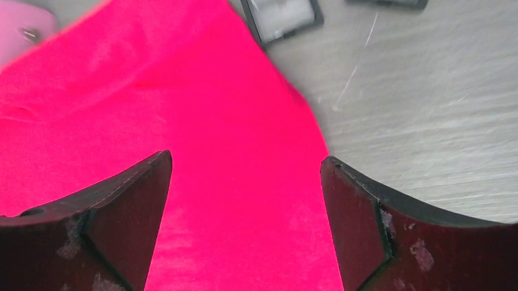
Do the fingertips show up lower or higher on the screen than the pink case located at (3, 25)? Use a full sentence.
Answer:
The fingertips are lower in the photo.
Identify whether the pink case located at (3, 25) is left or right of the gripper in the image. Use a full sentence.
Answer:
Horizontally, the pink case is offset from the gripper to the left.
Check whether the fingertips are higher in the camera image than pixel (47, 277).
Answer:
Yes.
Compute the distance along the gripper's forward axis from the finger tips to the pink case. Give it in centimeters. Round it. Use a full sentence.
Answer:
The pink case lies ahead of the gripper tips, along the gripper axis, by 21 cm.
